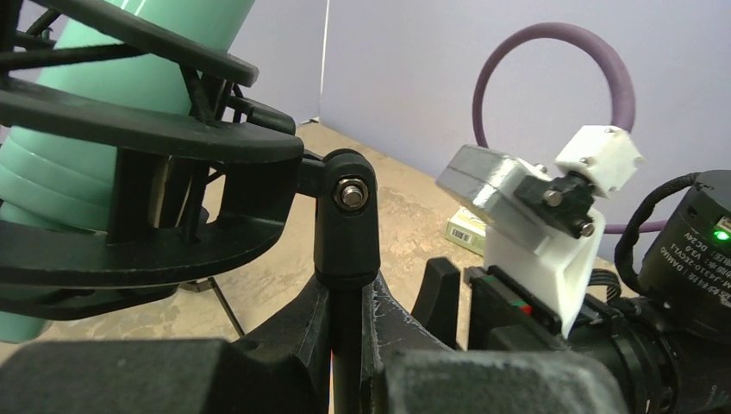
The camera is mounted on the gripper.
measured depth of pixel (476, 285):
6.6in.
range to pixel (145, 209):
2.9in.
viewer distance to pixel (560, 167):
5.0in.
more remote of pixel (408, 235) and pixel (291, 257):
Pixel (408, 235).
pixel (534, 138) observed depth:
23.9in.
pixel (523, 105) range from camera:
23.6in.
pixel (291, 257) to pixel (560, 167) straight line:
15.5in.
